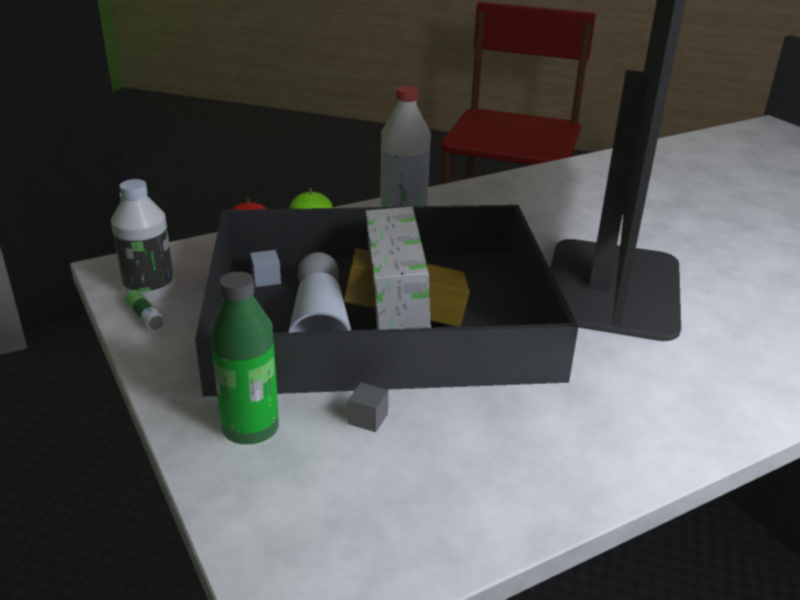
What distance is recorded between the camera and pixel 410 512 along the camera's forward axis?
29.13 inches

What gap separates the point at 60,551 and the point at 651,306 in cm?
148.5

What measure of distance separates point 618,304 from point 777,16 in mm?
3239

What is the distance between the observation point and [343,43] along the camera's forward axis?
4.14m

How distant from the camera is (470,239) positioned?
1.14 meters

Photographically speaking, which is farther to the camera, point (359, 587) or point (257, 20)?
point (257, 20)

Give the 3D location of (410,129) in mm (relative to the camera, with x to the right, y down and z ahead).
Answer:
(14, -233, 1119)

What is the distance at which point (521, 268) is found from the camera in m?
1.09

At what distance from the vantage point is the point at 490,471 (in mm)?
787

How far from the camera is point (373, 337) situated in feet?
2.79

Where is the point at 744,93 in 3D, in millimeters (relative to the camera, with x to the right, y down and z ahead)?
(1544, -926, 3666)

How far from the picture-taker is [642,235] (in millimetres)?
1215

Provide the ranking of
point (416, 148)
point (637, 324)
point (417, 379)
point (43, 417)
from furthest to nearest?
point (43, 417)
point (416, 148)
point (637, 324)
point (417, 379)

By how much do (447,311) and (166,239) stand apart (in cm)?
36.2

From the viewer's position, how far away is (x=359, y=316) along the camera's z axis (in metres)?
1.01

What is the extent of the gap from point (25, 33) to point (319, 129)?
207.3 centimetres

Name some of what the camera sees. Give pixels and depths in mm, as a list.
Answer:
- box [398, 269]: 905 mm

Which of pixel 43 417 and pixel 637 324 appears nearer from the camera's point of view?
pixel 637 324
